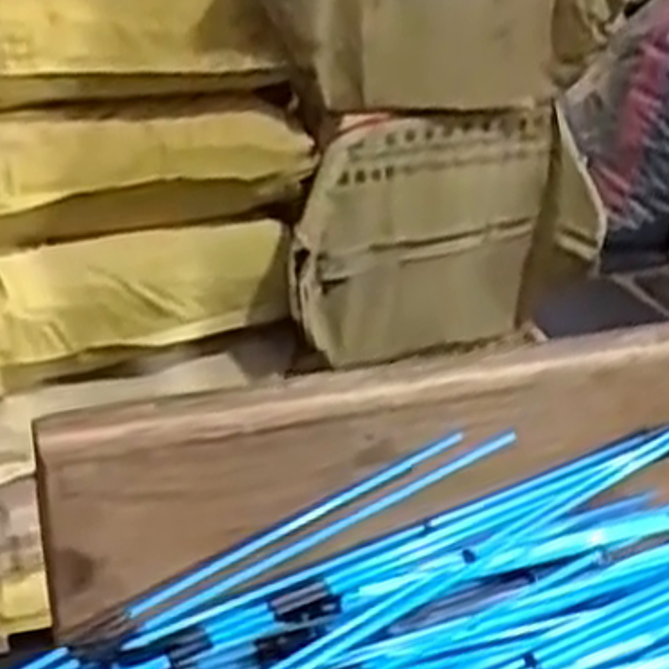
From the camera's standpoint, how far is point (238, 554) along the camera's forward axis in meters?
0.423

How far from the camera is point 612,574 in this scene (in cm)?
43.9

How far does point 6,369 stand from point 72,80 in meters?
0.302

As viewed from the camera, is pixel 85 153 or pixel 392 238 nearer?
pixel 85 153

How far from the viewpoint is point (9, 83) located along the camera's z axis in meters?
1.266

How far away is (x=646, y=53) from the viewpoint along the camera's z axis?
2.526 metres

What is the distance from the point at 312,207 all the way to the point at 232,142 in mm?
112

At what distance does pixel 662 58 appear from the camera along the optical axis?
2.502 meters

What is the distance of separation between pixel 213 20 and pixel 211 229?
226mm

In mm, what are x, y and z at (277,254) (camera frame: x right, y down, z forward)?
(-64, -90, 1456)

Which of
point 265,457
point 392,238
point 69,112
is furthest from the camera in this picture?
point 392,238

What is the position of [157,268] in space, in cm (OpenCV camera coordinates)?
(-19.3, -7.1, 141.3)

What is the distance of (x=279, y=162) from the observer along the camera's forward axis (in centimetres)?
142.6

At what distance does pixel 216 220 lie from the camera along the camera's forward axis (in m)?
1.432

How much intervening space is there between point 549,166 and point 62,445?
3.902 ft

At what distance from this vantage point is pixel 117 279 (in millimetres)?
1375

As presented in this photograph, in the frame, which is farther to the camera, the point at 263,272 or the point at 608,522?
the point at 263,272

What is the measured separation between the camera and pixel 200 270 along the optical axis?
4.662ft

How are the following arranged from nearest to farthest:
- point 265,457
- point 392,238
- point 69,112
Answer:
1. point 265,457
2. point 69,112
3. point 392,238

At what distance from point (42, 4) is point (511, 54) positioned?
507 mm

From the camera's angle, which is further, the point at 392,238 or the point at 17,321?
the point at 392,238

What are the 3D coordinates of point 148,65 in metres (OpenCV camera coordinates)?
(-0.188, -0.272, 1.325)
